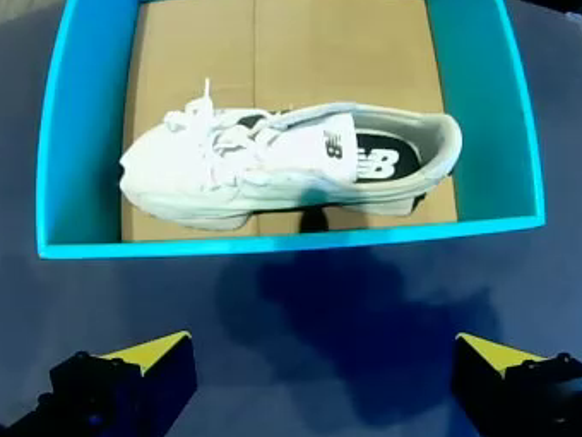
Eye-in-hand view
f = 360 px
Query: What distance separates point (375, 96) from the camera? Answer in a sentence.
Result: That's 364 mm.
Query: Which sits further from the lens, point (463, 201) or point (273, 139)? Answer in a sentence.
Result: The more distant is point (463, 201).
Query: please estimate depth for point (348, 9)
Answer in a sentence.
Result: I'd estimate 367 mm.
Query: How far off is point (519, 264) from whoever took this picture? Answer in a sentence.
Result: I'd estimate 362 mm.
